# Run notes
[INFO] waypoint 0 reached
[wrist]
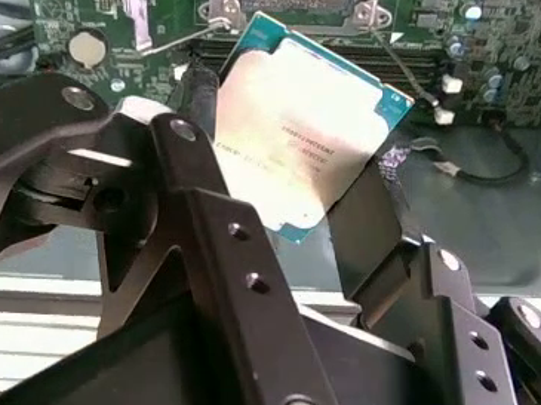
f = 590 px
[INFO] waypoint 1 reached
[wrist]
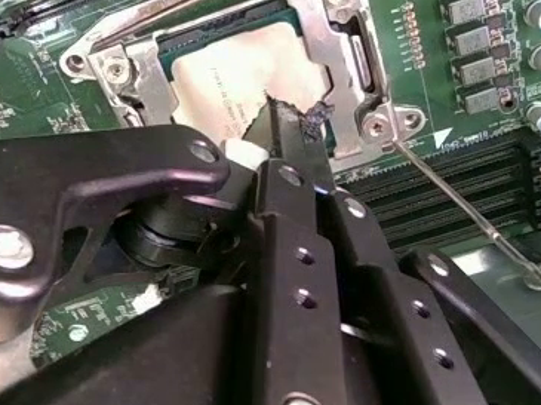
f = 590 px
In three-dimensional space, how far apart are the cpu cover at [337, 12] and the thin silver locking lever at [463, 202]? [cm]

8.2 cm

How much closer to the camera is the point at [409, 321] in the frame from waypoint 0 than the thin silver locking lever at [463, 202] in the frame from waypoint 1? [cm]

9.8 cm

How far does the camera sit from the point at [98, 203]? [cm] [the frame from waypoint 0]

10.5 cm

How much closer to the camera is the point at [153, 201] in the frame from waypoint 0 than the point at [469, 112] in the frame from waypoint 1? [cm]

8.6 cm

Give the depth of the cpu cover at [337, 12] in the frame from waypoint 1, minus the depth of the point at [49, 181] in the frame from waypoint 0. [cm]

7.3 cm

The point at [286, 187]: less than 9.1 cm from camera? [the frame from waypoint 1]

no

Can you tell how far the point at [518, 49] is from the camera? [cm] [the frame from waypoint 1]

18.6 cm

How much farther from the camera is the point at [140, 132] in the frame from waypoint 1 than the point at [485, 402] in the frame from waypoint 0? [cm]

2.2 cm

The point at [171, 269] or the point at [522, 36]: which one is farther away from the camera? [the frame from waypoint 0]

the point at [522, 36]

